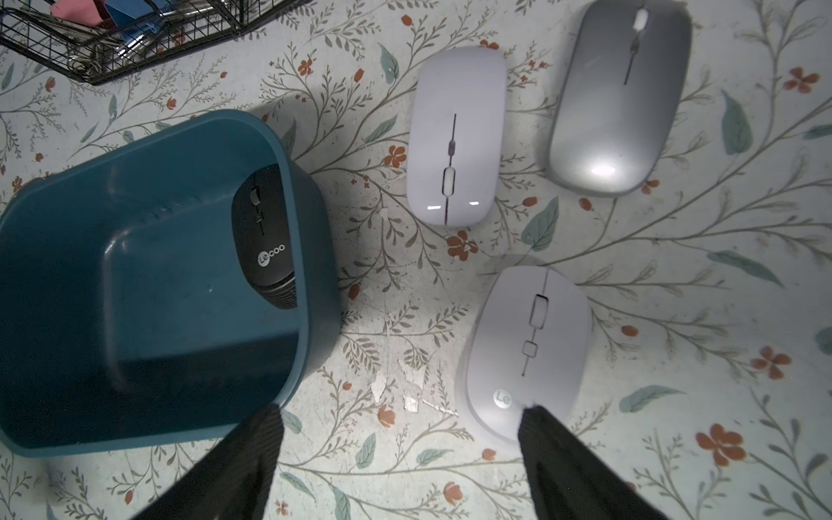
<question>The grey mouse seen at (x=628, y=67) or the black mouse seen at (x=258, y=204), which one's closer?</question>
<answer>The grey mouse.</answer>
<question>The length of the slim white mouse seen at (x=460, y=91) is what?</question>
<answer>Approximately 4.3 inches.</answer>
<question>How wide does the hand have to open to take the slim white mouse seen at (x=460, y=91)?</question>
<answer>Approximately 2.2 inches.</answer>
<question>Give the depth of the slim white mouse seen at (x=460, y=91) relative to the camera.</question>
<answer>Approximately 7.1 inches.</answer>
